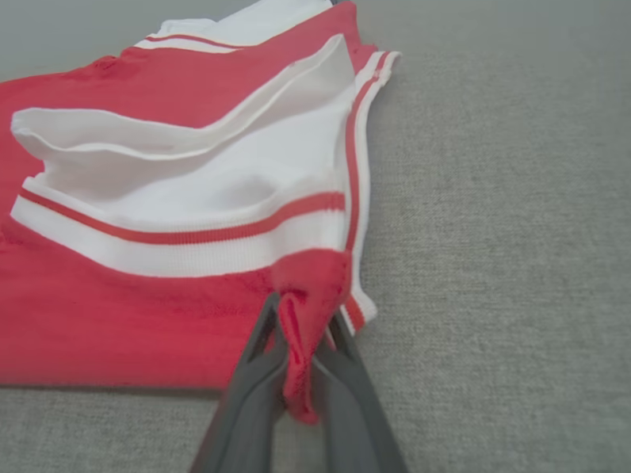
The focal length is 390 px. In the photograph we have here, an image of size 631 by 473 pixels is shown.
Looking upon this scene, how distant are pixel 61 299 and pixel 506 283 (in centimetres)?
14.5

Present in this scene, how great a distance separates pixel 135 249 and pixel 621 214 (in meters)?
0.158

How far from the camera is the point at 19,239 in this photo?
0.489 ft

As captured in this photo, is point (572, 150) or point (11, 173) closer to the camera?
point (572, 150)

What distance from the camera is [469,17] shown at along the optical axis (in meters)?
0.249

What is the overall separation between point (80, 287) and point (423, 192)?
0.126 metres

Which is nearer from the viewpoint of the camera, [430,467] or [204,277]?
[430,467]

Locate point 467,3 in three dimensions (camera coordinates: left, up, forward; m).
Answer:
(-0.098, 0.150, 0.267)

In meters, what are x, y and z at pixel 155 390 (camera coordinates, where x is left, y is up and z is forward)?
(0.048, -0.046, 0.111)

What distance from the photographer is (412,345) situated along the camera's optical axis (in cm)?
10.9

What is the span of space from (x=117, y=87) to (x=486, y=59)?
0.213 metres

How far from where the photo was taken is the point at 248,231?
11.7 cm

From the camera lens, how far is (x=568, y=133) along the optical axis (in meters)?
0.157

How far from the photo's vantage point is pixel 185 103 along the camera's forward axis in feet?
0.680

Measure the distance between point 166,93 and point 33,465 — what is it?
0.615 feet

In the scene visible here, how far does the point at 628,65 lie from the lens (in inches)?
7.32

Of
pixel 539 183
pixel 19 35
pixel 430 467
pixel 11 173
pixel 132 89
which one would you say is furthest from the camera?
pixel 19 35

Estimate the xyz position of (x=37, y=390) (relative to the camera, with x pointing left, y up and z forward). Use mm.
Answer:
(90, -50, 117)

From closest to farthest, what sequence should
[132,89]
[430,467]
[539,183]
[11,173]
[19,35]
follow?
[430,467], [539,183], [11,173], [132,89], [19,35]

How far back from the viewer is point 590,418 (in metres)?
0.092

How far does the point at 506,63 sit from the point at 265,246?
0.163 metres

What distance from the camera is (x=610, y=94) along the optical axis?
6.75 inches
